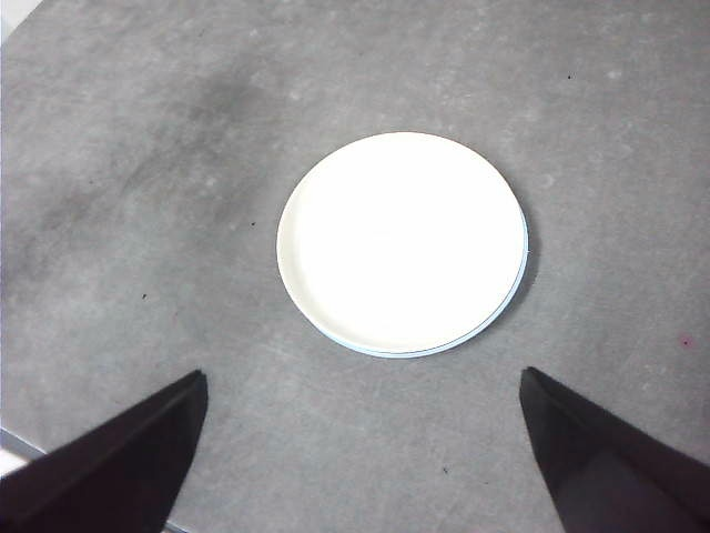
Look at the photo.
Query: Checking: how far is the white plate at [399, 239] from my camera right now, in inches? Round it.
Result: around 17 inches
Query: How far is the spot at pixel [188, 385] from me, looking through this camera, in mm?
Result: around 111 millimetres
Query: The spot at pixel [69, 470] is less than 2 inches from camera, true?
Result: no
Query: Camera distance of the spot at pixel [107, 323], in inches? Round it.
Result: around 18 inches
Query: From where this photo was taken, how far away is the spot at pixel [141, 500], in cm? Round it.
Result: around 9 centimetres
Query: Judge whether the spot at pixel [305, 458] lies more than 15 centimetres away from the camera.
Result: yes
